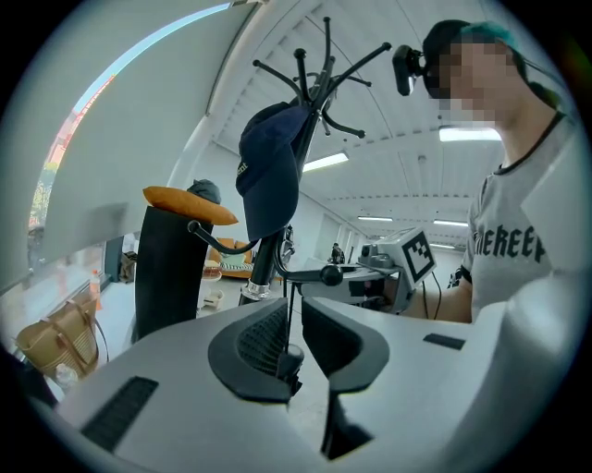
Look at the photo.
<question>Give me the range from the camera to the navy cap seen at column 269, row 176. Write "null" for anything that's not in the picture.</question>
<answer>Around 7 in.</answer>
<question>Estimate depth: the spot at pixel column 326, row 280.</question>
<answer>Around 5 in.</answer>
